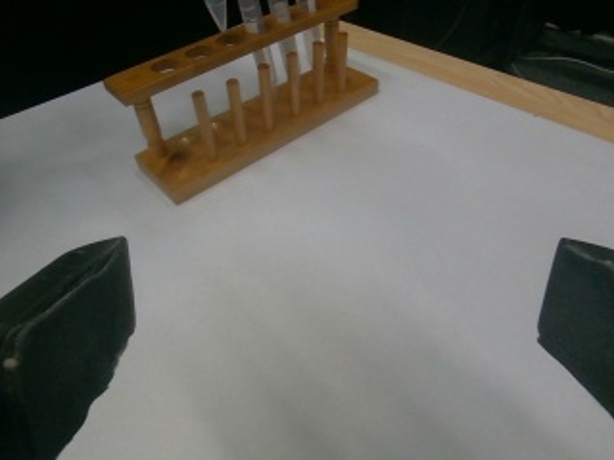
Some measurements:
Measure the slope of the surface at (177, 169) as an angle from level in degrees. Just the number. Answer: 3
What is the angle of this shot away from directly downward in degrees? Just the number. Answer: 43
